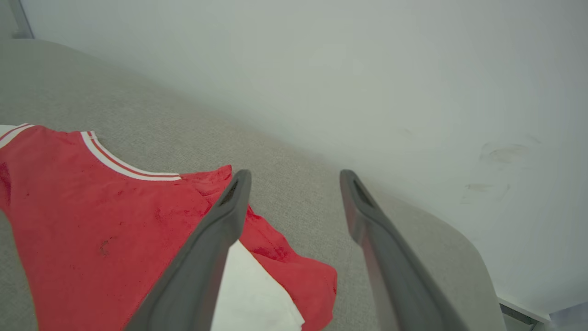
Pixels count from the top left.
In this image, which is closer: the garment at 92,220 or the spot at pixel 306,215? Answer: the garment at 92,220
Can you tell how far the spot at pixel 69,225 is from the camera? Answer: 20.1 centimeters
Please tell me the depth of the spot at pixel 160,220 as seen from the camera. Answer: 22.9 centimeters
